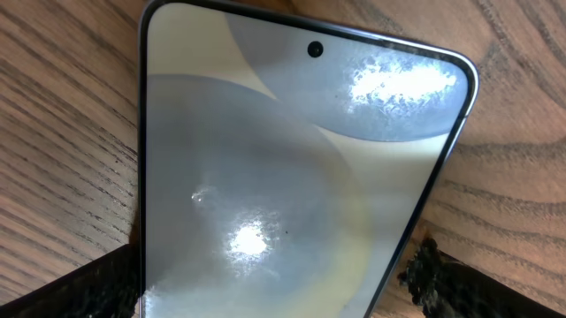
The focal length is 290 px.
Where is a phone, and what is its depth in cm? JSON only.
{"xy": [303, 110], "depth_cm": 7.4}
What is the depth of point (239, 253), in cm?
9.3
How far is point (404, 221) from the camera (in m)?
0.089
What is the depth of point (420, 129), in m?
0.076
